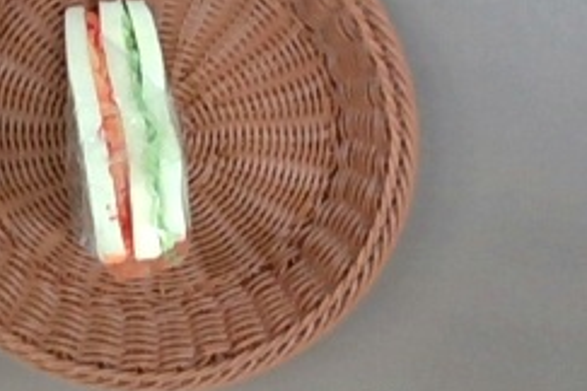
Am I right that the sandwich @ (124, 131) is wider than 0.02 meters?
yes
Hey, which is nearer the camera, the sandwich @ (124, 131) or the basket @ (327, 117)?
The sandwich is nearer the lens.
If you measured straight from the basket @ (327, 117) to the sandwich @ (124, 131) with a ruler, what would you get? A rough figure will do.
The distance is about 13 centimeters.
